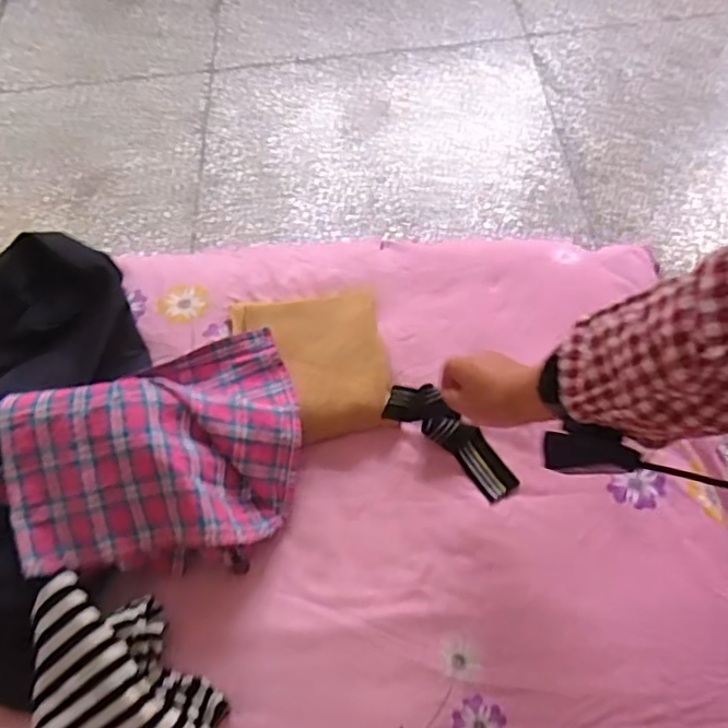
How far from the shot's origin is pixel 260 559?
679 mm

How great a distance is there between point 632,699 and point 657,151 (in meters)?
1.412

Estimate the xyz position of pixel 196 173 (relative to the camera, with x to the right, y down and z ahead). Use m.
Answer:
(-0.444, -0.503, 1.695)

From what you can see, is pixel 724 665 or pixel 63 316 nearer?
pixel 724 665

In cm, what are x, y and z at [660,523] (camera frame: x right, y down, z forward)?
(29.2, 15.7, 67.9)

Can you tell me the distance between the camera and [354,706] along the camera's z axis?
1.989 ft

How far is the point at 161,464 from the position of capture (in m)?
0.626

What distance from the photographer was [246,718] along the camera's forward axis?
0.602m

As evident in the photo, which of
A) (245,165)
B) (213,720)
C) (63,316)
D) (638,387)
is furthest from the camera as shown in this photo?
(245,165)

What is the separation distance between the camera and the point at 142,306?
2.747ft

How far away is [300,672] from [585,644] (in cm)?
26.5

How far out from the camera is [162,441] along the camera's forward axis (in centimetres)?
63.4

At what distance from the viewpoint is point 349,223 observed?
160.1cm

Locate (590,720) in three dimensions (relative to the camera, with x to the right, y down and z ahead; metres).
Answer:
(0.197, 0.313, 0.598)

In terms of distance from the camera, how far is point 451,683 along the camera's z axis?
0.609m

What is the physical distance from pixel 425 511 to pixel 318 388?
176mm

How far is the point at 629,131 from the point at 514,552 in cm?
138.4

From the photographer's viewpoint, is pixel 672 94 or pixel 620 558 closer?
pixel 620 558

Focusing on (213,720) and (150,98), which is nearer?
(213,720)

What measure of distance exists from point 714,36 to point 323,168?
44.07 inches

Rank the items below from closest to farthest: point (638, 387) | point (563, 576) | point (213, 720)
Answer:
point (638, 387) → point (213, 720) → point (563, 576)

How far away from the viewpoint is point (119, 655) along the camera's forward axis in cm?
57.8

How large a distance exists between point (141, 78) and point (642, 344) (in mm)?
1879
